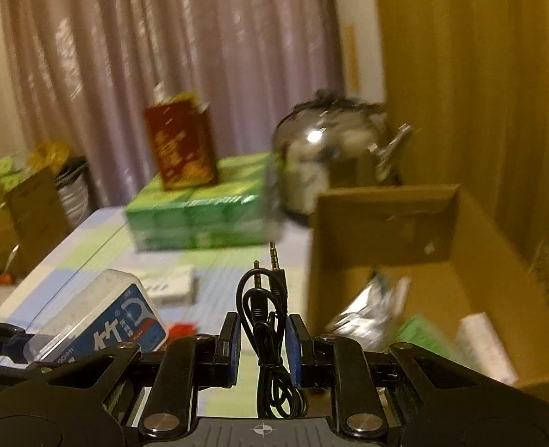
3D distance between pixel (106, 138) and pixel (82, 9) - 71.3 cm
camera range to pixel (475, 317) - 33.2 cm
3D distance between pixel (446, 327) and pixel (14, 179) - 164.7 cm
